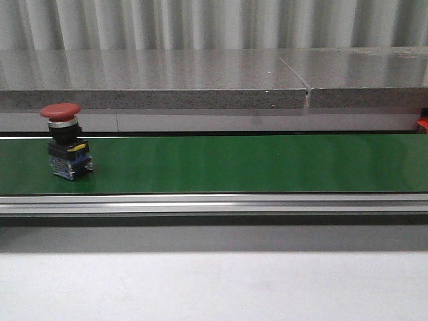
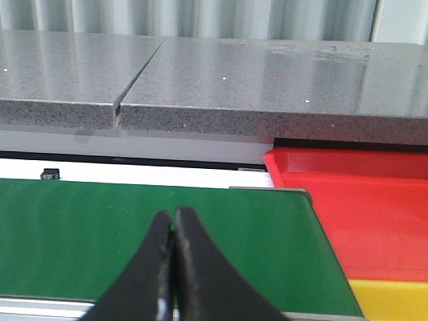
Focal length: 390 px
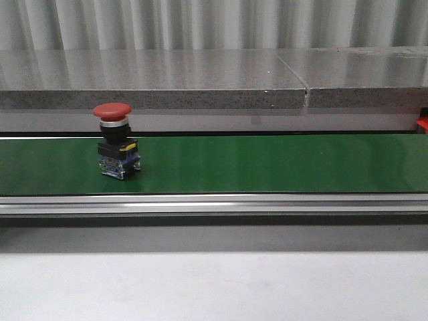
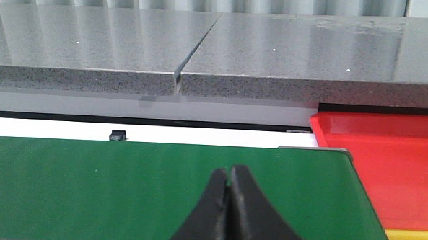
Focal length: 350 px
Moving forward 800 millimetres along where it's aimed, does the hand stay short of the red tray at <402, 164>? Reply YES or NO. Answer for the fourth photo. NO.
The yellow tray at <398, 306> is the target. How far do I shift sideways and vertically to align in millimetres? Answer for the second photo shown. The offset is 181 millimetres right and 175 millimetres down.
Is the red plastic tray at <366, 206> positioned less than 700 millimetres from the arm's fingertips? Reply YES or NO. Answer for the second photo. YES.
